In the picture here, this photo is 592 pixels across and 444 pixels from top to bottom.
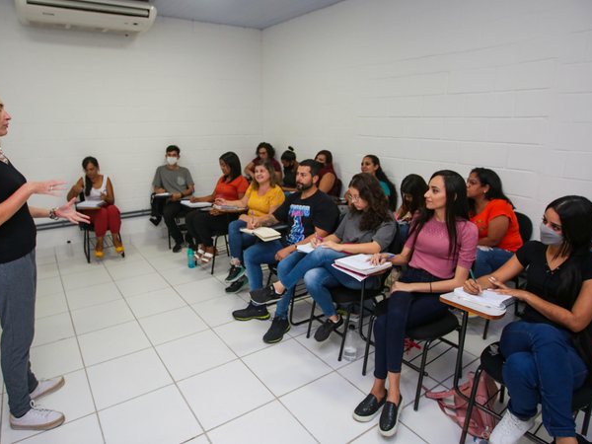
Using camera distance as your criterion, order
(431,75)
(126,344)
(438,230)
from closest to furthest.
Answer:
(438,230) → (126,344) → (431,75)

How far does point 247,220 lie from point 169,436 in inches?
81.8

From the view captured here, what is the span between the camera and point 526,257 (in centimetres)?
211

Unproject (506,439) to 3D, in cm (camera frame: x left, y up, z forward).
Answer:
(-97, -100, 182)

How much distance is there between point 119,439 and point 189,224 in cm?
274

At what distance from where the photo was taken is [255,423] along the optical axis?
2.12 metres

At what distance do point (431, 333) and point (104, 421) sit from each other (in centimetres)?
191

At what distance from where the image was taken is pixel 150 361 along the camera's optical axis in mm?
2651

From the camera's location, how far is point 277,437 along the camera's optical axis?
2031 mm

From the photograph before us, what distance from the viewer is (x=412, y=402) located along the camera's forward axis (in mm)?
2320

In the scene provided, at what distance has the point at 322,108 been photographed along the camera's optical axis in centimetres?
511

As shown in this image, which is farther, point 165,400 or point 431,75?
point 431,75

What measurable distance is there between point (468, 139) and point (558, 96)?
0.73 m

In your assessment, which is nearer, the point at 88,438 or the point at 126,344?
the point at 88,438

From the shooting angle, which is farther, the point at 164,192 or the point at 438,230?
the point at 164,192

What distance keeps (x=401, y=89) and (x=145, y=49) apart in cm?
346

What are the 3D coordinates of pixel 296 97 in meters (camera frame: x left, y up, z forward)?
(0.00, 1.82, 5.55)

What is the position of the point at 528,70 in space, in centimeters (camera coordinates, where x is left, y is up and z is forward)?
(-180, 118, 308)

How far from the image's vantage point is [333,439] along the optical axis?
2.03 m

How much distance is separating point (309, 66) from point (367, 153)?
1.64 m

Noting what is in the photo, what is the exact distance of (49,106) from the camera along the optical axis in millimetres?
4554

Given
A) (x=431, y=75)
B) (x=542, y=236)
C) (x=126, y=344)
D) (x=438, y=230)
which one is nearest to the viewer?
(x=542, y=236)

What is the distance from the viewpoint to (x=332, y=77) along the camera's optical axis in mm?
4886
